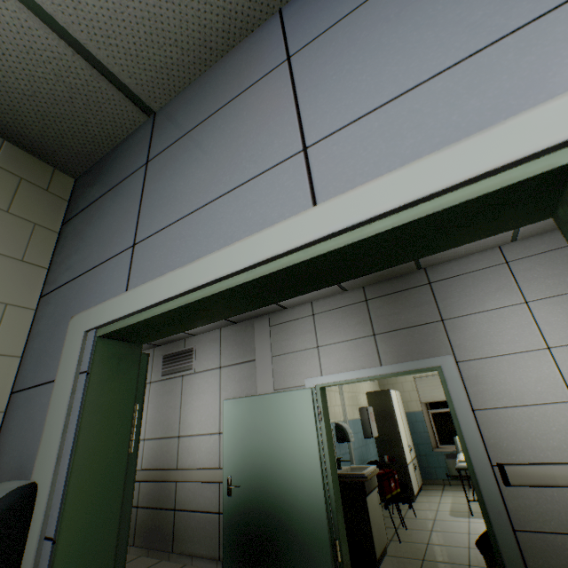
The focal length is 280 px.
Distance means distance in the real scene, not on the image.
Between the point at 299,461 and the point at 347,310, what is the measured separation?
6.65 ft

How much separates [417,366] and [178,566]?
4.28 metres

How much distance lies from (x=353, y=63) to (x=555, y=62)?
502 millimetres

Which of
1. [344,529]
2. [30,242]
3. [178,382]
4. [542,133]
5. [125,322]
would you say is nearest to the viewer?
[542,133]

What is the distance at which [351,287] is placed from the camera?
3982 mm

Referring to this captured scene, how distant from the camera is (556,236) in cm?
307

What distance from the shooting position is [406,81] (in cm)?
74

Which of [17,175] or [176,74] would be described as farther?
[17,175]

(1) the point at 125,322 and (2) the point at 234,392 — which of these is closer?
(1) the point at 125,322

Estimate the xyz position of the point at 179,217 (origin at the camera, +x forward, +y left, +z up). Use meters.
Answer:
(1.08, 0.40, 0.25)

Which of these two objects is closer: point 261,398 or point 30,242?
point 30,242

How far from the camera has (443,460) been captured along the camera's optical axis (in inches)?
269

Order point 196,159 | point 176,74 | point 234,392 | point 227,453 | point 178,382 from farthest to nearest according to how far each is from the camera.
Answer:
point 178,382 > point 234,392 > point 227,453 > point 176,74 > point 196,159

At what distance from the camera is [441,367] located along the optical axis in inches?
125

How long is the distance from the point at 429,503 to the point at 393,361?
411cm

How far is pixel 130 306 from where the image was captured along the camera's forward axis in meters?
1.03

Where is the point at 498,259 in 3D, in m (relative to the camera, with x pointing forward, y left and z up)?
(3.28, -2.47, 0.28)

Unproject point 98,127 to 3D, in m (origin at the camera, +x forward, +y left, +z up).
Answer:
(1.62, 1.05, 0.89)

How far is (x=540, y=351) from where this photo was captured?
2830 millimetres

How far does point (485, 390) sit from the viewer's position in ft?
9.68

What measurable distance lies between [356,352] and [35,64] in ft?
12.3

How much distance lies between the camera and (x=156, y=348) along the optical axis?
233 inches

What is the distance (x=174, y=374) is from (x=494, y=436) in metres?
4.89
